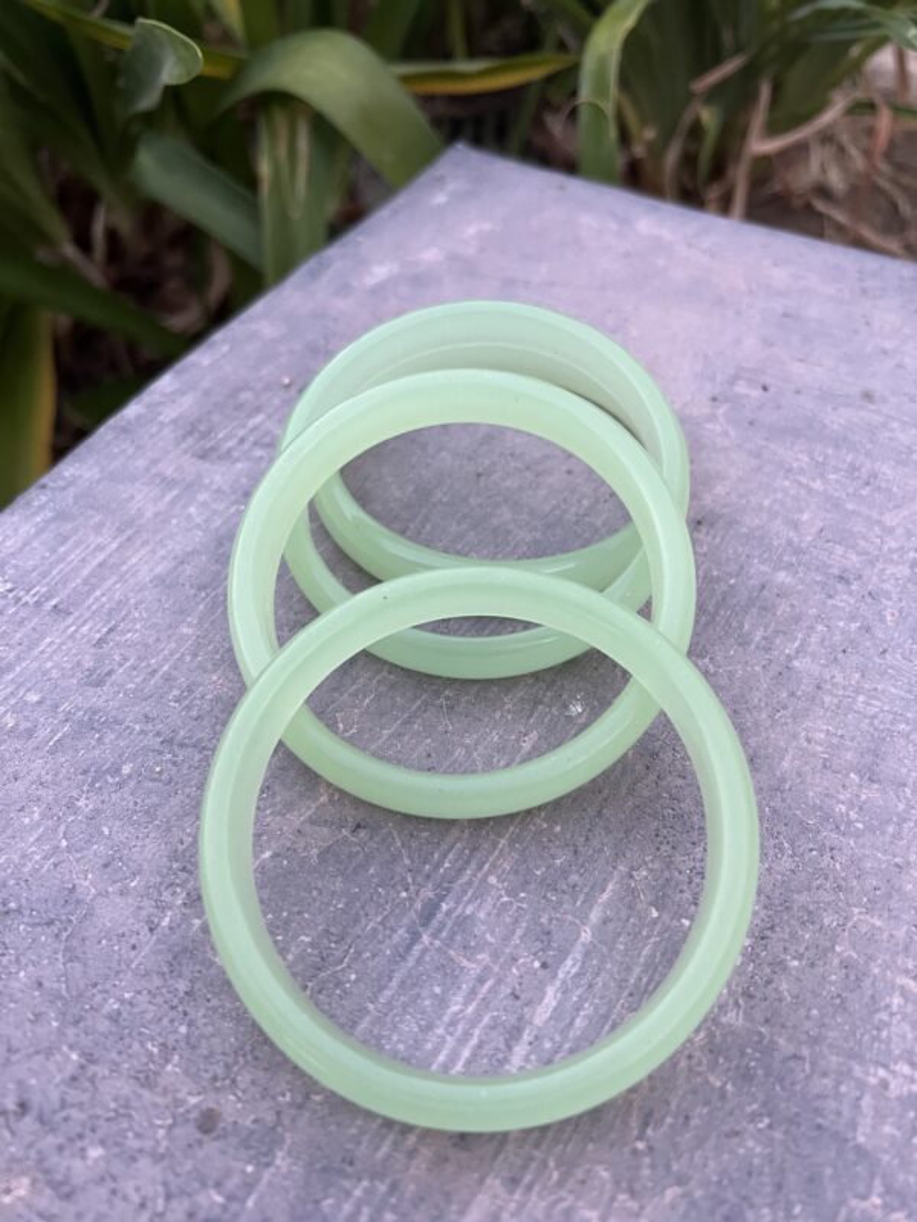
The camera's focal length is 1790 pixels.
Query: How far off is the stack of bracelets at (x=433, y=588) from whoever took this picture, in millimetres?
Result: About 248 mm
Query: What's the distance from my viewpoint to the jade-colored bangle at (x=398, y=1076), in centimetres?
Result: About 22.5 cm
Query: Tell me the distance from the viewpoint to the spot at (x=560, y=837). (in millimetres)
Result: About 258 mm
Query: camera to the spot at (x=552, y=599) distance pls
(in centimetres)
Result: About 24.7 cm
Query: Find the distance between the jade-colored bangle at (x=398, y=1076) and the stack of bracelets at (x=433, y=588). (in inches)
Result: About 2.6 in
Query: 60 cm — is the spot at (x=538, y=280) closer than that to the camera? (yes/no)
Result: Yes
